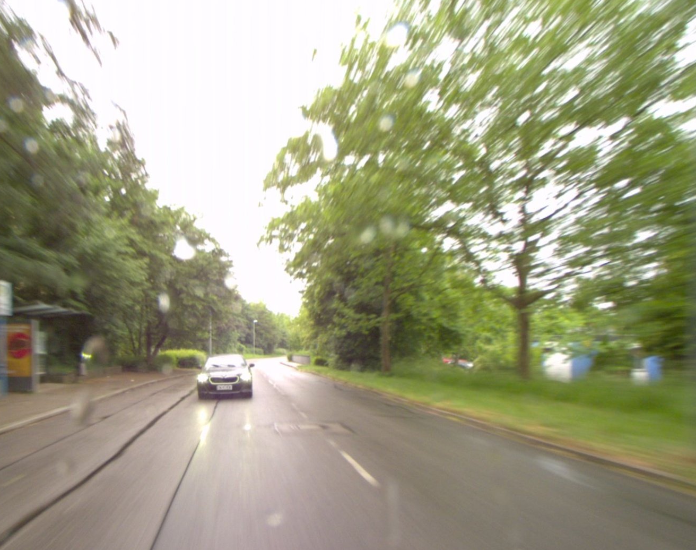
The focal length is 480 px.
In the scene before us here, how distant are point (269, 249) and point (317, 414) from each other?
9241 mm

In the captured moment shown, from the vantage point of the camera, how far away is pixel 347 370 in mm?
29052

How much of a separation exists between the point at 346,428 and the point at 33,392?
34.3 feet

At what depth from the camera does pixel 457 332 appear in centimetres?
3438

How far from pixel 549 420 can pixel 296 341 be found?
53.2 meters

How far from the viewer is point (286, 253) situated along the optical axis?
2118 centimetres

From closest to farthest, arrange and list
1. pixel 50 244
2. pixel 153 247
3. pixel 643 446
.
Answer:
1. pixel 643 446
2. pixel 50 244
3. pixel 153 247

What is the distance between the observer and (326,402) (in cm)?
1508

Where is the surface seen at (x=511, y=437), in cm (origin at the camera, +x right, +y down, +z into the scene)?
(295, 308, 969)

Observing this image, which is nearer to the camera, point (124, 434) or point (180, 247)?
point (124, 434)

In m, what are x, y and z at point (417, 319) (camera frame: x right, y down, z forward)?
(3.84, 2.82, 31.20)

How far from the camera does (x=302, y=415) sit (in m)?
11.8

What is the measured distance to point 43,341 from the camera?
1721 cm

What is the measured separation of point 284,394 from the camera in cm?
1697

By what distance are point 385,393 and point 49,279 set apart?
11805mm

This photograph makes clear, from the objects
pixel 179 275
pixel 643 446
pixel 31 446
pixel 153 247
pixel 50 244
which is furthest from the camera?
pixel 179 275

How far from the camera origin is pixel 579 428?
9.58 metres

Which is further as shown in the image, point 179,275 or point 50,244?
point 179,275

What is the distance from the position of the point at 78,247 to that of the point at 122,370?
9.63m

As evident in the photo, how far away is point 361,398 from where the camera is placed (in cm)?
1647

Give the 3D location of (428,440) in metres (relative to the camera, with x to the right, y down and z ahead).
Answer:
(1.44, 3.12, 9.35)

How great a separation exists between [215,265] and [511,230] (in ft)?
66.2

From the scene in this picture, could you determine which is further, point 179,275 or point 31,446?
point 179,275
